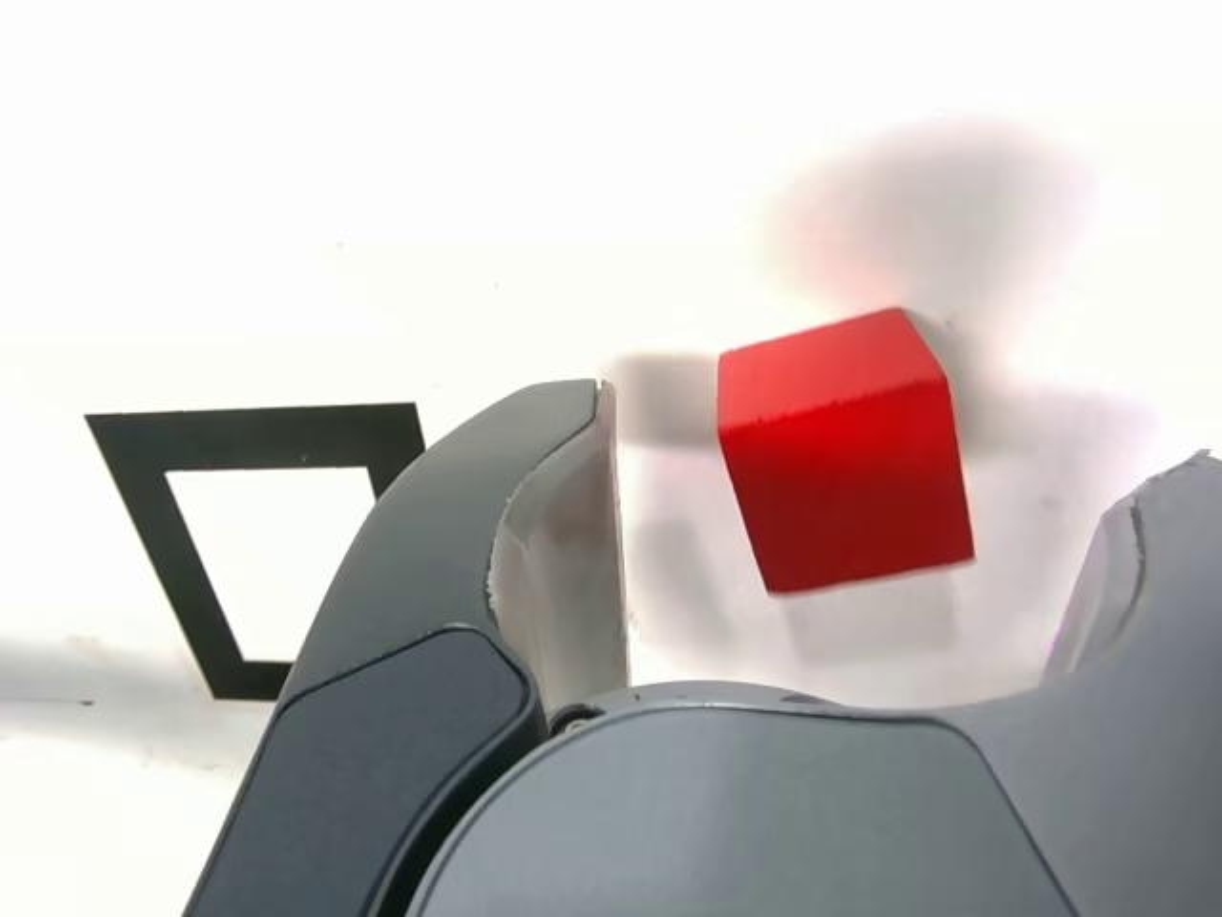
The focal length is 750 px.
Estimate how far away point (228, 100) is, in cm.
15.8
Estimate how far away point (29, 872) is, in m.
0.323
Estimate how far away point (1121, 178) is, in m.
0.142
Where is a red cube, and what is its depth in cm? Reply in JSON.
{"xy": [833, 415], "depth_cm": 13.1}
